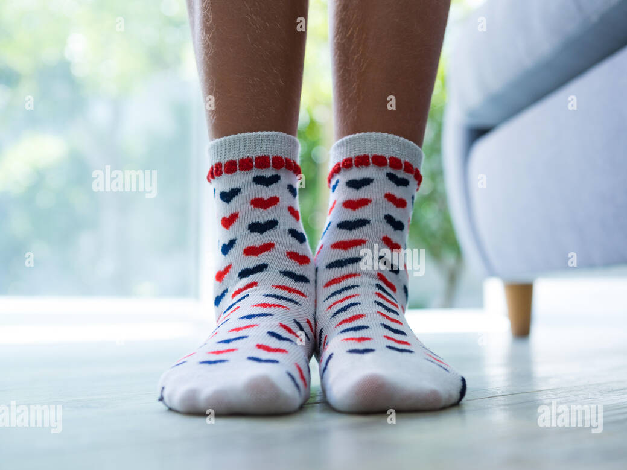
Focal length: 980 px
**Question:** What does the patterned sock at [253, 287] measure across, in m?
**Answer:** 0.075 meters

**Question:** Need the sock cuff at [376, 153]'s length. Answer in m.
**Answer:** 0.074 meters

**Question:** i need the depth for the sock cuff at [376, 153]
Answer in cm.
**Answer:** 77.4 centimeters

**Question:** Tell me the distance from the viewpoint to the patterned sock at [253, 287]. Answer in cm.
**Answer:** 76.6 centimeters

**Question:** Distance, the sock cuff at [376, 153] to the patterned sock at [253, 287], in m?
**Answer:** 0.144 meters

